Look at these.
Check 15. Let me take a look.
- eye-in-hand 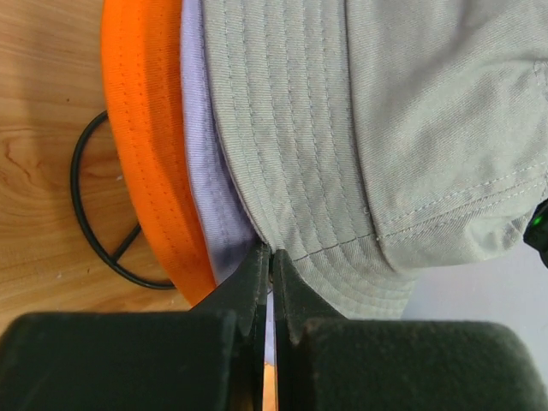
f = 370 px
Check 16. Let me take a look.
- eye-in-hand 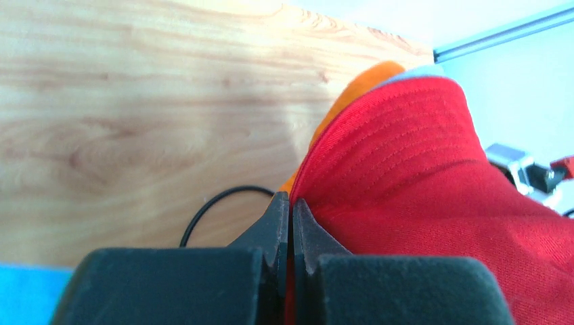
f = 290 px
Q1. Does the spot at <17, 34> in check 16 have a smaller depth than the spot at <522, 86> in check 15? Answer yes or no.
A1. no

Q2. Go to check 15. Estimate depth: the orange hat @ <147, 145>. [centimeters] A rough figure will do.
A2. 14cm

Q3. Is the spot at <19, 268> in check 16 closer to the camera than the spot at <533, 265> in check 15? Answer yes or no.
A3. yes

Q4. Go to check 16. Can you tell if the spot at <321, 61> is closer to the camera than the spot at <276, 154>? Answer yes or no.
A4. no

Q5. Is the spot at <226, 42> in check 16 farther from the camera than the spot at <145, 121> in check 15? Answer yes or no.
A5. yes

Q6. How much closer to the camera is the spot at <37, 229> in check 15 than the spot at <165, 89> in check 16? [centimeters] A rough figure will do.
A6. 4cm

